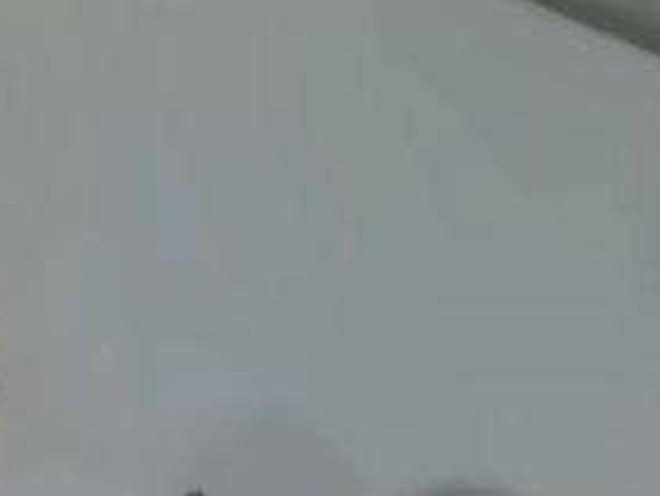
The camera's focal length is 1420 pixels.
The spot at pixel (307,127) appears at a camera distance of 48.0cm.
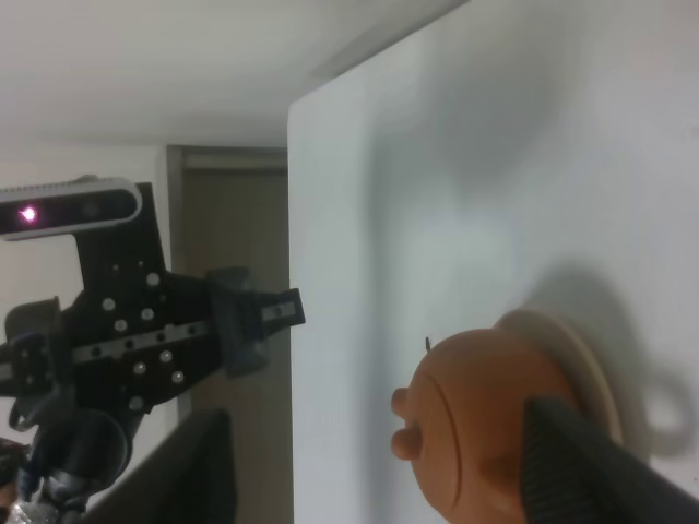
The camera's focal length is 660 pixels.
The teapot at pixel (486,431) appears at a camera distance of 27.4cm.
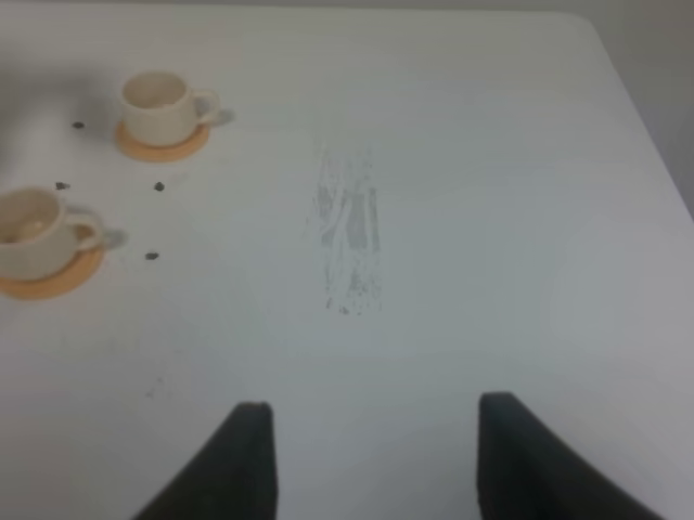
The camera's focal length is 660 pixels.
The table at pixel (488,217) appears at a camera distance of 49.7cm.
